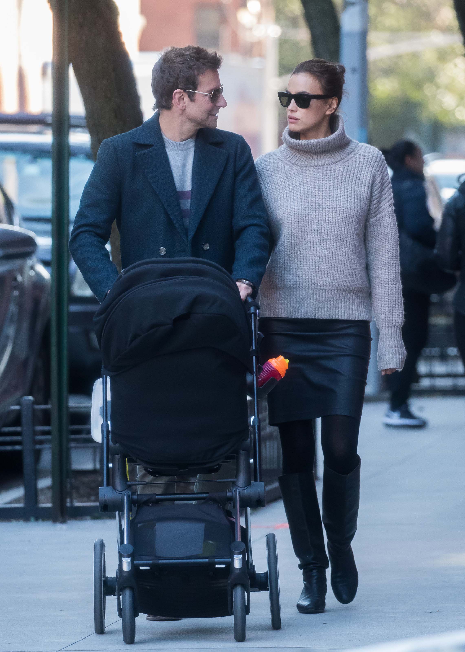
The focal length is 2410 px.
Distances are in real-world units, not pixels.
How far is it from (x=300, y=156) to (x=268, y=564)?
182 cm

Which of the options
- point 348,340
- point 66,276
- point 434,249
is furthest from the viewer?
point 434,249

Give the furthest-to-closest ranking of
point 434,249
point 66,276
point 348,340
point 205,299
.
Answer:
point 434,249 > point 66,276 > point 348,340 > point 205,299

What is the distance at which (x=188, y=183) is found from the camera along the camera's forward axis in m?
8.61

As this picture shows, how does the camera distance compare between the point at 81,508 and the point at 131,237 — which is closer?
the point at 131,237

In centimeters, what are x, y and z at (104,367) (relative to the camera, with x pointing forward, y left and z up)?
(781, 41, -13)

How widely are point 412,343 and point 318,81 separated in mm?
9894

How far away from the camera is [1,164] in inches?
723

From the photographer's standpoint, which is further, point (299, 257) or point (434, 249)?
point (434, 249)

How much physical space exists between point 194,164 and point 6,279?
217 inches

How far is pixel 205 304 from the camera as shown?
748 centimetres

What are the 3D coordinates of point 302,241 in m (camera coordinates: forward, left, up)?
(8.89, -0.26, 0.31)

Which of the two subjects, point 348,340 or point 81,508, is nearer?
point 348,340

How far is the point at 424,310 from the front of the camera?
18.8 metres

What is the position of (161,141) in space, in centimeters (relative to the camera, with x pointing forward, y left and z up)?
(860, 25, 66)

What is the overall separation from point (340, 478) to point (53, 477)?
3.80m

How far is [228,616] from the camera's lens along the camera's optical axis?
8773 mm

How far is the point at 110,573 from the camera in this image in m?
10.1

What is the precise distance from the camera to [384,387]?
24.2 m

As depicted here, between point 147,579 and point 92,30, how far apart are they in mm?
5914

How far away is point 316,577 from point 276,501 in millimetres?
4915

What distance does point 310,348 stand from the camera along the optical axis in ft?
28.9

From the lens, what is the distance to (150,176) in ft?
27.8
